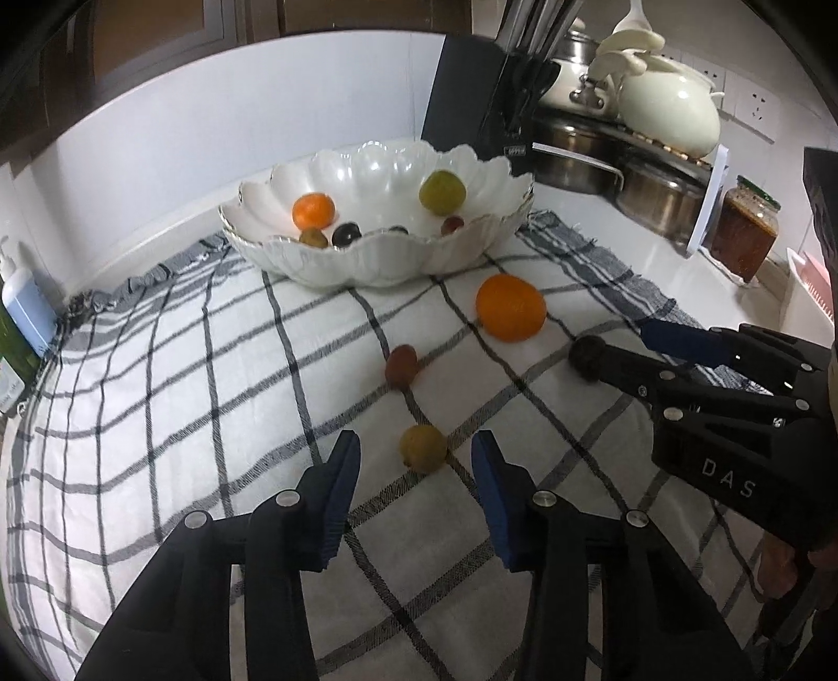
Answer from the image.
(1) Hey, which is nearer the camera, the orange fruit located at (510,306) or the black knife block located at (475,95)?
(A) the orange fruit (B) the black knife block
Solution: (A)
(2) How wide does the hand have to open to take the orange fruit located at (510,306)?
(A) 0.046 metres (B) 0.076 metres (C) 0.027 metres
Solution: (A)
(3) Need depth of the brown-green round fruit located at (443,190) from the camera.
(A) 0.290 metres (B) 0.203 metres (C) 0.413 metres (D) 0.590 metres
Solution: (A)
